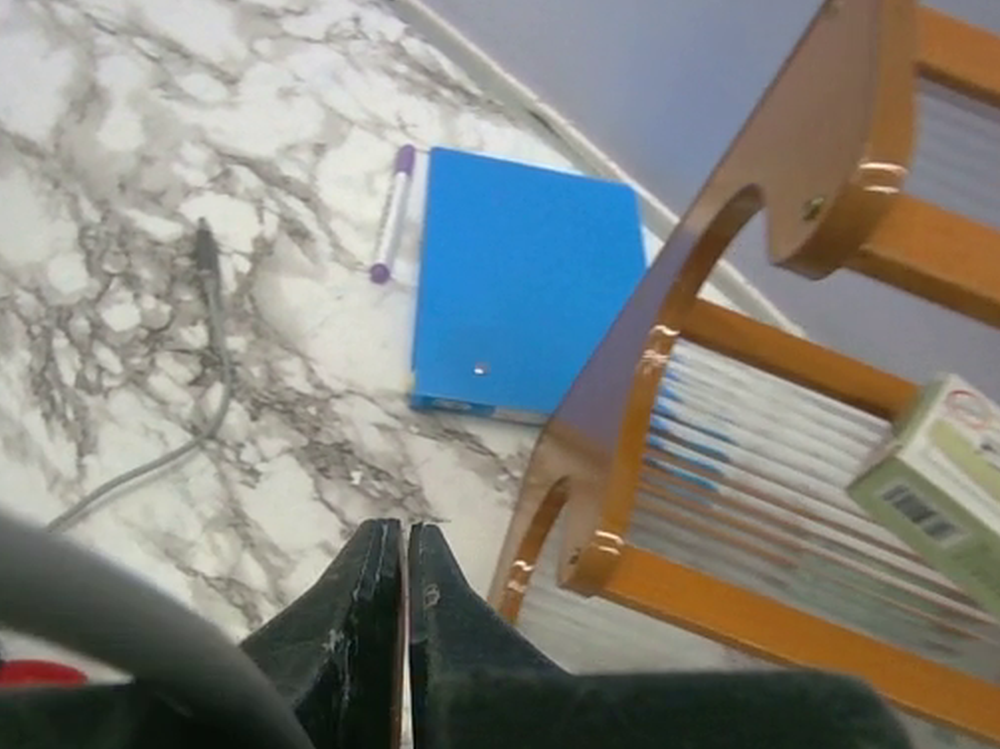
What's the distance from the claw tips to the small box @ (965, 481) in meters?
Distance is 0.237 m.

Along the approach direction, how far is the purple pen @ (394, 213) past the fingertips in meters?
Around 0.381 m to go.

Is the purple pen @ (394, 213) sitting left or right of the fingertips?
Left.

